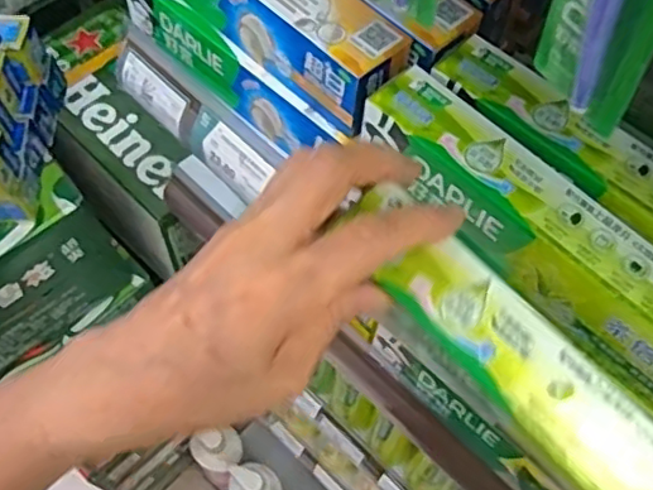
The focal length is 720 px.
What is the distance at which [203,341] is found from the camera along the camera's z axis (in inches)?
9.74

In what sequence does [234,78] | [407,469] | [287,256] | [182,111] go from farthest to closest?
[407,469] → [182,111] → [234,78] → [287,256]

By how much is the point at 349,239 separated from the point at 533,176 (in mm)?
109

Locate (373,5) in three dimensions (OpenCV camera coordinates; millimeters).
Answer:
(24, -122, 367)

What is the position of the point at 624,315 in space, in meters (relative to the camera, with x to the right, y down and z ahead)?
(0.120, 0.028, 0.288)

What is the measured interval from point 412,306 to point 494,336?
32 millimetres

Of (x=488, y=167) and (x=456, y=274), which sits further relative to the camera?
(x=488, y=167)

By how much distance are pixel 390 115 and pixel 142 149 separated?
1.552 ft

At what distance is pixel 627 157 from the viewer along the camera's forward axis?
0.322 metres

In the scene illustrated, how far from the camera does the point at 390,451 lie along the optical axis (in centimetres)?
72.8

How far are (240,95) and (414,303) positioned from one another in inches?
7.96

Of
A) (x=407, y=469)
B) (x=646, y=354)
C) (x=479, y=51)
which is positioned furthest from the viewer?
(x=407, y=469)

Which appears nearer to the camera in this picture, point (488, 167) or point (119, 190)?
point (488, 167)

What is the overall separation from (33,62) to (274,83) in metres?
0.313

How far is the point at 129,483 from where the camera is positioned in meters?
1.183

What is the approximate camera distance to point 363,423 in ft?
2.421

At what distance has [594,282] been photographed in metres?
0.292

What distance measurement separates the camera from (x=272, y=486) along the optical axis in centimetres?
115.9

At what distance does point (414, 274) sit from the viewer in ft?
0.898

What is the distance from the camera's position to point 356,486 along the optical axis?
39.62 inches

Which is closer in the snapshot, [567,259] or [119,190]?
[567,259]

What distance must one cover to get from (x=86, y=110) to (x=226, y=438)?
616mm

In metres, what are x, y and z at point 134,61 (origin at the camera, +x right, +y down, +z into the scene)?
(-0.125, -0.120, 0.477)
